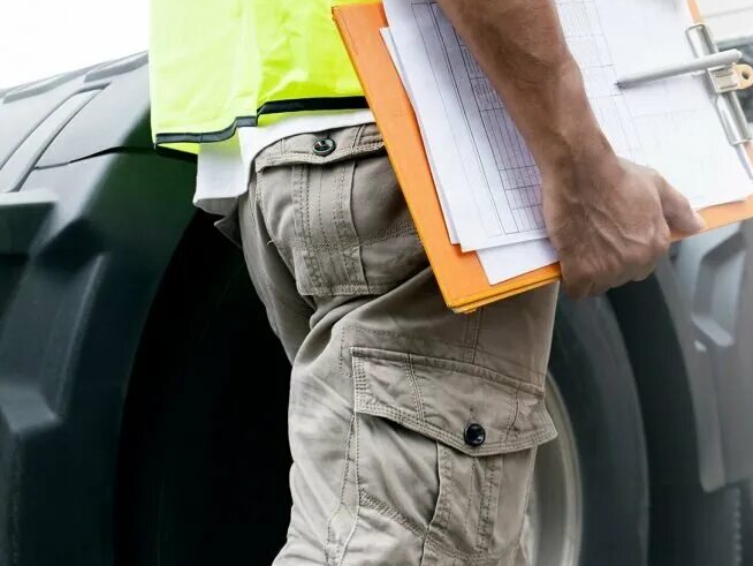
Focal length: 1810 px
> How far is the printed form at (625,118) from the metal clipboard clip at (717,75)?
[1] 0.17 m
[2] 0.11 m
[2] 0.11 m
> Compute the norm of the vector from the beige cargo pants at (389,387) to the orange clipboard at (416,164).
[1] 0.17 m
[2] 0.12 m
[1] 0.17 m
